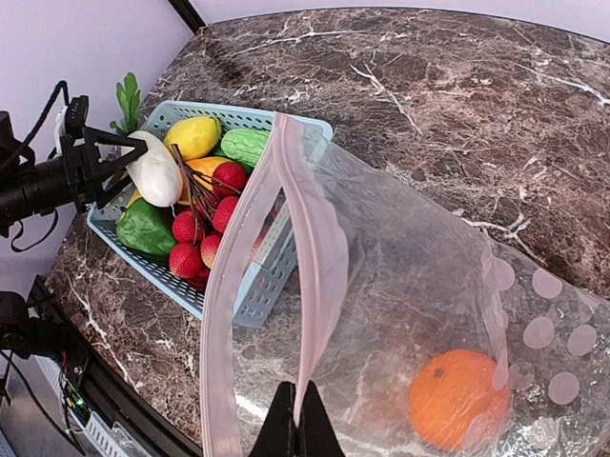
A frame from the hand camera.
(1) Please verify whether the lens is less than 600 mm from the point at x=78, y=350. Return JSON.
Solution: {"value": true}
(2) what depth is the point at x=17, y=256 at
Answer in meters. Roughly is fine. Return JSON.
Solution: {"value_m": 0.50}
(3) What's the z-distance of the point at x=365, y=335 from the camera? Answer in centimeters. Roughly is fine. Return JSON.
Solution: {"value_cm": 28}
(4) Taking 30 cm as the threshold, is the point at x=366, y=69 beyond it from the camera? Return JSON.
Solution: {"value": true}
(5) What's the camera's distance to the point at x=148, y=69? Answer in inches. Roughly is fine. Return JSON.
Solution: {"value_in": 26}
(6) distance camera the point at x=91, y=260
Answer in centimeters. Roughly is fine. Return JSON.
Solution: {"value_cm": 48}
